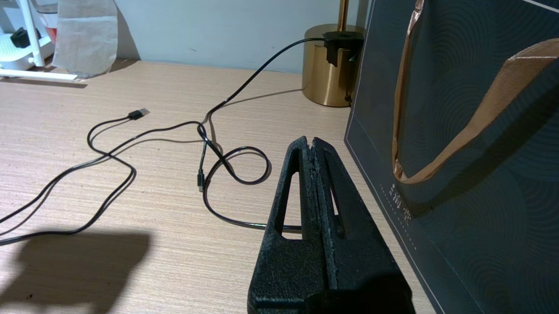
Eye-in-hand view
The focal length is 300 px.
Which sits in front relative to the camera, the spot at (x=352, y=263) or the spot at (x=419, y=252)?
Looking at the spot at (x=352, y=263) and the spot at (x=419, y=252), the camera sits closer to the spot at (x=352, y=263).
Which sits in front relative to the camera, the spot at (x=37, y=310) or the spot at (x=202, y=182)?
Looking at the spot at (x=37, y=310) and the spot at (x=202, y=182), the camera sits closer to the spot at (x=37, y=310).
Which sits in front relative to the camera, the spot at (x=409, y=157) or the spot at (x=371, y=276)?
Looking at the spot at (x=409, y=157) and the spot at (x=371, y=276), the camera sits closer to the spot at (x=371, y=276).
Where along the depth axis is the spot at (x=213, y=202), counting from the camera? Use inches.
The spot at (x=213, y=202) appears at a camera distance of 15.1 inches.
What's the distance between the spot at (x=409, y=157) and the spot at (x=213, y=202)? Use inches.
The distance separating the spot at (x=409, y=157) and the spot at (x=213, y=202) is roughly 9.3 inches.
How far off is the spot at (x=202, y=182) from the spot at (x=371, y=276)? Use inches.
The vector from the spot at (x=371, y=276) to the spot at (x=202, y=182) has a length of 13.9 inches.
